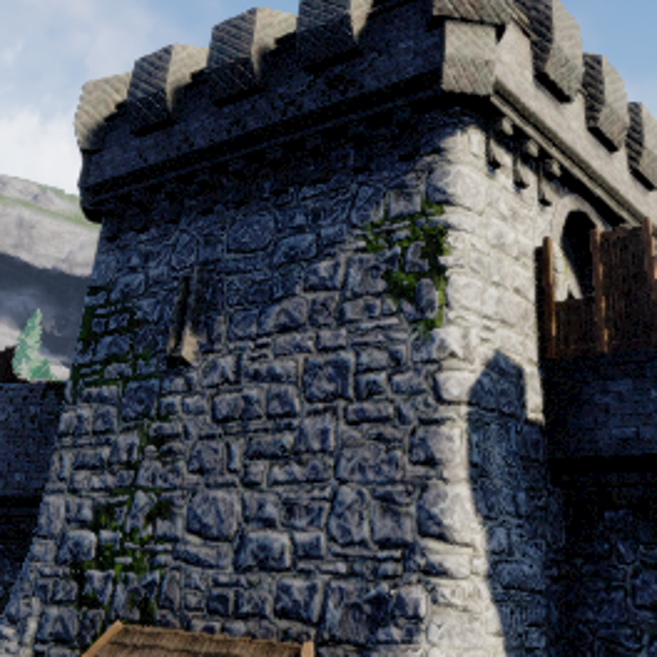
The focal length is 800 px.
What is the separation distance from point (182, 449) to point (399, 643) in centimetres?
560

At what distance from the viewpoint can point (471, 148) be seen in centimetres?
1302

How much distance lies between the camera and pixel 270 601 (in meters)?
13.3

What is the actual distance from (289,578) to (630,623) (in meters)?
5.22

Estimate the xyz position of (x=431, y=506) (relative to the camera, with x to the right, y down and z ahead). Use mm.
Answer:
(1523, 2356, 11772)

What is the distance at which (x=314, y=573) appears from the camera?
12866mm

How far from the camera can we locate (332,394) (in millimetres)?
13408

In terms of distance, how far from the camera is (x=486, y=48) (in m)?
12.6

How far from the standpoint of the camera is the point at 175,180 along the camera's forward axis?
56.1 ft

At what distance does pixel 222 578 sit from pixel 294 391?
3.02 meters

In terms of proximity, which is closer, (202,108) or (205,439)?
(205,439)

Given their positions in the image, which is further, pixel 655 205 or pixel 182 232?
pixel 655 205

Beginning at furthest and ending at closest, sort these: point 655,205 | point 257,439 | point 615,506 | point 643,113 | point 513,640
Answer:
1. point 655,205
2. point 643,113
3. point 257,439
4. point 615,506
5. point 513,640

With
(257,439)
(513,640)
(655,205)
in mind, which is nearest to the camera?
(513,640)

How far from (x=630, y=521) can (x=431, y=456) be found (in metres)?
3.75

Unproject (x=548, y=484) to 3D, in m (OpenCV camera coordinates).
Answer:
(3.71, 2.45, 13.59)

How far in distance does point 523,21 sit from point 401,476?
8691 mm

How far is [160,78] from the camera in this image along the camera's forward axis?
1726 cm

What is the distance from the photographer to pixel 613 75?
650 inches

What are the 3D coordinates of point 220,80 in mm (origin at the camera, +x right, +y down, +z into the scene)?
(-2182, -5119, 16039)

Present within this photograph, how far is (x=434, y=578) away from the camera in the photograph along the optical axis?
37.8 ft

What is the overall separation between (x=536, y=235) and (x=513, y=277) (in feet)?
4.74

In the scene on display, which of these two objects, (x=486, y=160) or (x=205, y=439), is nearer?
(x=486, y=160)
